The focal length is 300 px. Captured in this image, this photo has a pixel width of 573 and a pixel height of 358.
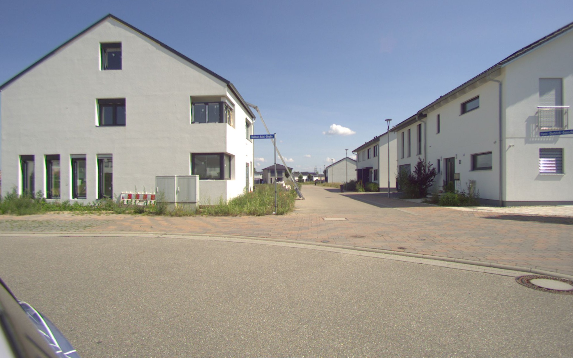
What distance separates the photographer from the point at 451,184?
628 inches

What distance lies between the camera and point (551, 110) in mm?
13003

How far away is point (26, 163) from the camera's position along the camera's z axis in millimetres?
15807

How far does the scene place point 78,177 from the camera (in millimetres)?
15823

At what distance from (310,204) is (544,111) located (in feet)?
37.0

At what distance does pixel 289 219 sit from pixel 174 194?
439 centimetres

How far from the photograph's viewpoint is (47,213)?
11691 millimetres

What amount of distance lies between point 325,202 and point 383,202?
356 cm

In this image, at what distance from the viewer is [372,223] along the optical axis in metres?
8.78

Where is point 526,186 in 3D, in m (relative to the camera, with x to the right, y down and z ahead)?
(10.67, 0.34, 12.98)

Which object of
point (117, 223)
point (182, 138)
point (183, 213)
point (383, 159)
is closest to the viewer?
point (117, 223)

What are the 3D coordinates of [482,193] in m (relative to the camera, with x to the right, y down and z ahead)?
(9.95, 0.76, 14.82)

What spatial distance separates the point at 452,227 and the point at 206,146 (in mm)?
11146

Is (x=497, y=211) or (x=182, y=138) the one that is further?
(x=182, y=138)

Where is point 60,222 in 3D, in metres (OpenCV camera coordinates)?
(-7.20, 1.39, 9.69)

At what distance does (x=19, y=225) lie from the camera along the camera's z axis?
9.11 meters

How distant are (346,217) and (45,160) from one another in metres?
15.6

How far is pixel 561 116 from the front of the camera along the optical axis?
1294cm

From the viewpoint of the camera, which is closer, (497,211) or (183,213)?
(183,213)

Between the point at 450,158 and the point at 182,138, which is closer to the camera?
the point at 182,138

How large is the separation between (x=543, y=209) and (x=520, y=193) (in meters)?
1.38

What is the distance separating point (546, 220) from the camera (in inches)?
361

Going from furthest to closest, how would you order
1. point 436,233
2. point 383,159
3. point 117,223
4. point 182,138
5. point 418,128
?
point 383,159 → point 418,128 → point 182,138 → point 117,223 → point 436,233
